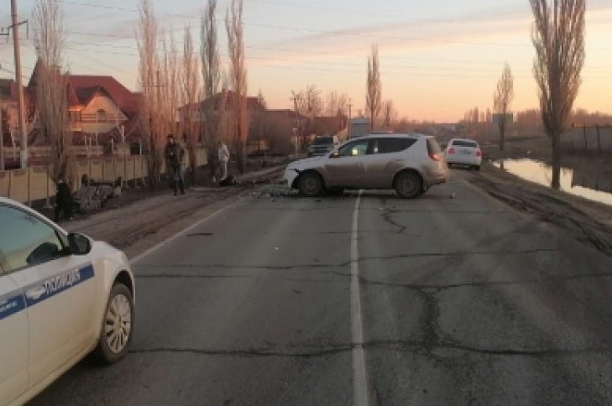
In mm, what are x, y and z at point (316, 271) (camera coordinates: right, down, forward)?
(136, 917, 9960)

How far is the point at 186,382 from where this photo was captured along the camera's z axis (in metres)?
5.35

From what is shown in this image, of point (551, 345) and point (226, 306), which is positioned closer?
point (551, 345)

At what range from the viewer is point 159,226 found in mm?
15486

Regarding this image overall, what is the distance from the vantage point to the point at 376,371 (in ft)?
18.4

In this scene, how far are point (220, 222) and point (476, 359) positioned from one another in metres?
10.8

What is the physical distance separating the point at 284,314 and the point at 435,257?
4217mm

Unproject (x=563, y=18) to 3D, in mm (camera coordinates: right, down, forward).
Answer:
(10303, -7340, 30199)

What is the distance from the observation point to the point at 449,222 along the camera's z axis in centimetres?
1553

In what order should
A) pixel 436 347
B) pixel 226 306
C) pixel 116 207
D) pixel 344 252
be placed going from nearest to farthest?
1. pixel 436 347
2. pixel 226 306
3. pixel 344 252
4. pixel 116 207

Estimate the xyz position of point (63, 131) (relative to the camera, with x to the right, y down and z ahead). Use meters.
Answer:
(-7.11, -2.09, 22.30)

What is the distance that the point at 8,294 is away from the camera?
414 cm

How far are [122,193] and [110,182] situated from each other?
1.75 feet

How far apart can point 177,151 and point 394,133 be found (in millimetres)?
7559

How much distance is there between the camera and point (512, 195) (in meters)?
22.2

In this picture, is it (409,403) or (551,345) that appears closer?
(409,403)

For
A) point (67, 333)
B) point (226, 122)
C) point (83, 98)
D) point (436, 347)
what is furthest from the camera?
point (83, 98)

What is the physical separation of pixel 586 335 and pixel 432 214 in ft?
35.2

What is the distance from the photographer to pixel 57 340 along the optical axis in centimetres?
467

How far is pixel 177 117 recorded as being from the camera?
32.3 meters

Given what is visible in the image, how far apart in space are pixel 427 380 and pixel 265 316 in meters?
2.39

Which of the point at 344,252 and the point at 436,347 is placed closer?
the point at 436,347

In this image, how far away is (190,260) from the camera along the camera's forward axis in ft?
36.1
